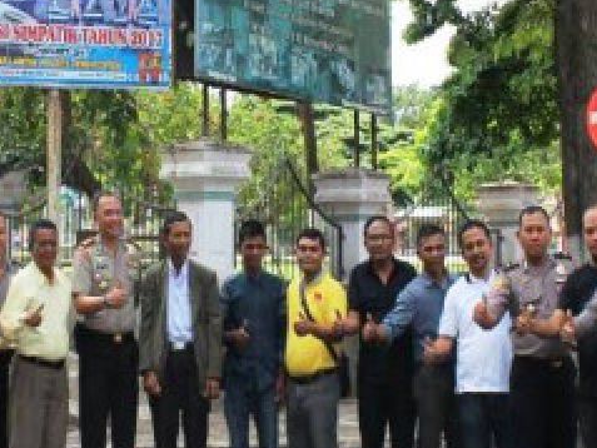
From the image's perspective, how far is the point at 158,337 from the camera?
8399 mm

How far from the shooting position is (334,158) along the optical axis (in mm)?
48880

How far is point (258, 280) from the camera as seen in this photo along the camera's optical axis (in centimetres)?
857

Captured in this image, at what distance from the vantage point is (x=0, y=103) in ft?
51.0

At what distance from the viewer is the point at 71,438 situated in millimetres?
10806

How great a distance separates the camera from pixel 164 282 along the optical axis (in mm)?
8455

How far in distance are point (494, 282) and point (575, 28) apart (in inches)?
188

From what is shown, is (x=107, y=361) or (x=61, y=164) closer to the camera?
(x=107, y=361)

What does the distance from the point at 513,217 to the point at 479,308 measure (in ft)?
24.6

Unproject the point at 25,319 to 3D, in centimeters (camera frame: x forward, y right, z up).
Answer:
(791, -149, -52)

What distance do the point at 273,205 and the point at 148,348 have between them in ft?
18.6

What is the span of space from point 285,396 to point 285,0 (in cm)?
703

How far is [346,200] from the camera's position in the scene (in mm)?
14109

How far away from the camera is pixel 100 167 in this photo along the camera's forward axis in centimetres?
1728

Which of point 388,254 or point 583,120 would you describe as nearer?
point 388,254

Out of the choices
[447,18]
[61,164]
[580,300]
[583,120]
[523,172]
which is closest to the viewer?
[580,300]

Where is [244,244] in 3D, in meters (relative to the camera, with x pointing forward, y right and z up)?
(8.60, -0.32, -0.12)

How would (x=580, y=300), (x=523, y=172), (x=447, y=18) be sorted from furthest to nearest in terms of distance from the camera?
(x=523, y=172), (x=447, y=18), (x=580, y=300)

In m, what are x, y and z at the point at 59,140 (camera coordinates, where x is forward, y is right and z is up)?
(13.19, -2.16, 0.75)

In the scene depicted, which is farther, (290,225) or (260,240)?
(290,225)

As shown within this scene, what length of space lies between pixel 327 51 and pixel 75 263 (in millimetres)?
7578

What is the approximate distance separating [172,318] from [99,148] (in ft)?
30.0

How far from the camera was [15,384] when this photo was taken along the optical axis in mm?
8166
